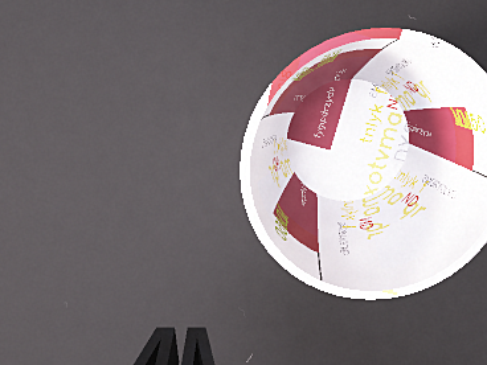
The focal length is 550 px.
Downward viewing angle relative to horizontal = 77°
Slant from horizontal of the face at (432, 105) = 77°
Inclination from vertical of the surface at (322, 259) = 9°
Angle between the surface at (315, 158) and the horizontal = 0°
